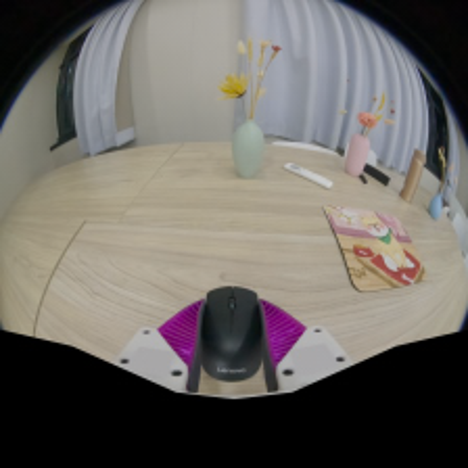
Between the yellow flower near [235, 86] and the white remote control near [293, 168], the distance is 27.1 cm.
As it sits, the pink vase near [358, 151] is 14.5 cm tall.
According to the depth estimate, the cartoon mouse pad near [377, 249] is 25.8 cm from the camera.
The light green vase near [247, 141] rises 12.5 cm from the work surface.
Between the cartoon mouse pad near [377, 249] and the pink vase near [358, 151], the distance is 35.4 cm.
